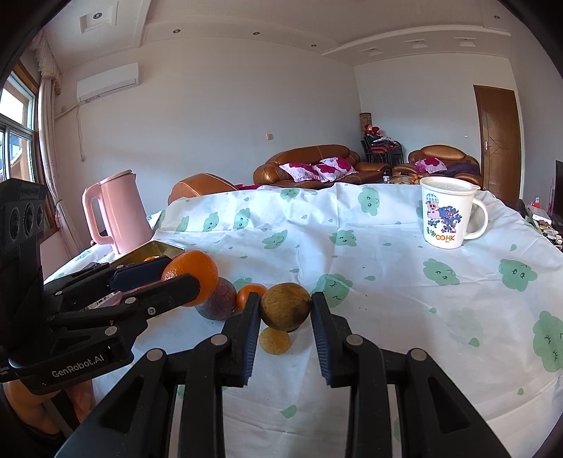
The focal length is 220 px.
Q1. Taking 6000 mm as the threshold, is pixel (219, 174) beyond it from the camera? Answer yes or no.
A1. no

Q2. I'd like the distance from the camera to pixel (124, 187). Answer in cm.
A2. 44.6 cm

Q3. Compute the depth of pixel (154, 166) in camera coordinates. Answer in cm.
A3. 204.1 cm

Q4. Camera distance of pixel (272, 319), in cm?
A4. 10.4 cm

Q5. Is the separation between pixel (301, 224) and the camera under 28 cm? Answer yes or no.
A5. no

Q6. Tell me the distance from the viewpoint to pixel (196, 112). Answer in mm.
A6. 2150 mm

